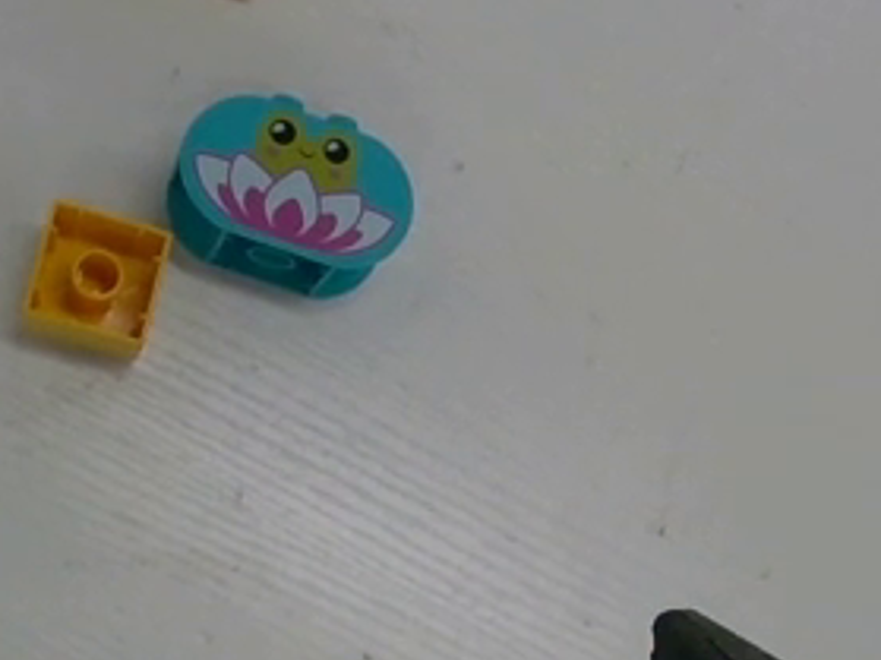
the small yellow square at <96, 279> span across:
0.032 m.
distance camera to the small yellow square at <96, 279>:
0.328 m.
